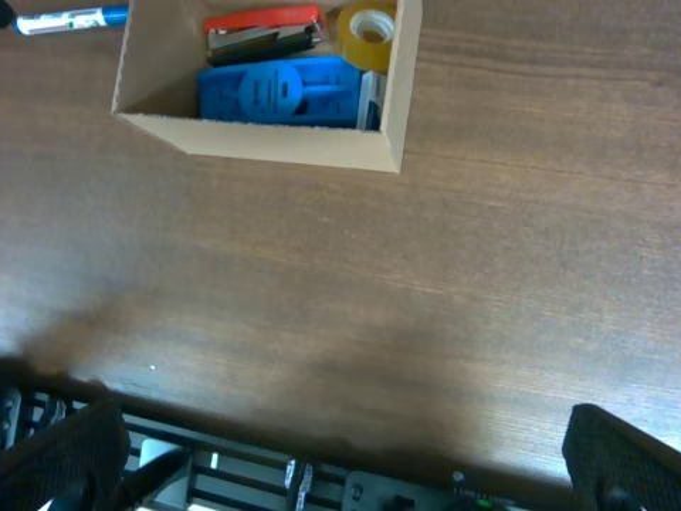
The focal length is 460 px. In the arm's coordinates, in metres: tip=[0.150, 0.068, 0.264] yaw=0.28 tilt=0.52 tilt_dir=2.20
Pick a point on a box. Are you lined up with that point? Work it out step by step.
Box: at (163, 44)
Spot straight below the gripper: (416, 317)
Offset right in the image ≈ -0.192 m
Offset up in the image ≈ 0.213 m
Image right, in the arm's axes = (cos(yaw), sin(yaw)) = (cos(0.28), sin(0.28)) = (0.961, 0.276)
Image up, in the arm's axes = (-sin(yaw), cos(yaw)) = (-0.276, 0.961)
Move = offset right × image right + offset up × image up = -0.192 × (0.961, 0.276) + 0.213 × (-0.276, 0.961) = (-0.243, 0.152) m
Target = tip + move = (0.150, 0.068) + (-0.243, 0.152) = (-0.093, 0.220) m
Length of the move = √((-0.243)² + 0.152²) = 0.287 m
Lined up (within 0.02 m)? 0.287 ≥ 0.02, so no
